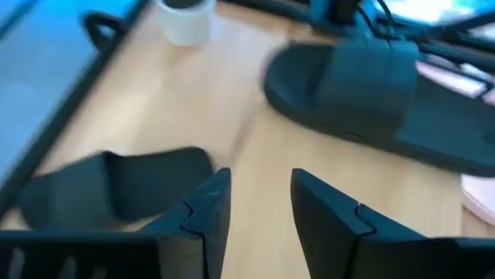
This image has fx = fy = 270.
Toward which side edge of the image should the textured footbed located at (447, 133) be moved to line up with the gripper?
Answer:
left
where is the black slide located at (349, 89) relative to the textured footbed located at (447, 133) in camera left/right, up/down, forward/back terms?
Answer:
left: 8.5 centimeters, up: 3.8 centimeters and forward: 0.1 centimeters
